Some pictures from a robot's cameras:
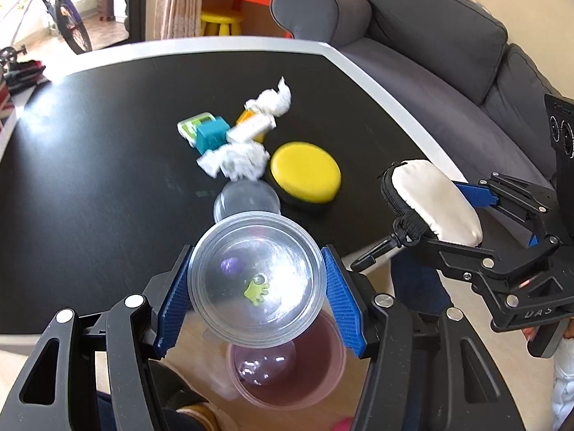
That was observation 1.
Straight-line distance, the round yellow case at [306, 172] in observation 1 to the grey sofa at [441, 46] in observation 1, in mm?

1084

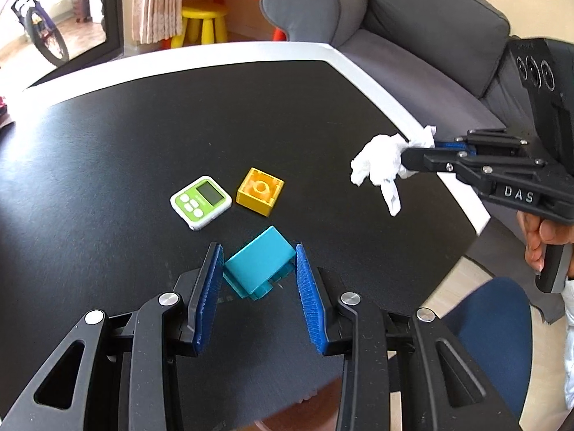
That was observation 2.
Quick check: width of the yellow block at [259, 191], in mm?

35

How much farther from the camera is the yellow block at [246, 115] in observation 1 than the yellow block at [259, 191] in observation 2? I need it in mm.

61

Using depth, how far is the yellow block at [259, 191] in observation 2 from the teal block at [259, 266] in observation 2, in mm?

117

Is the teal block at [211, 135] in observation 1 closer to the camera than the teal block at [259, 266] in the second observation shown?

No

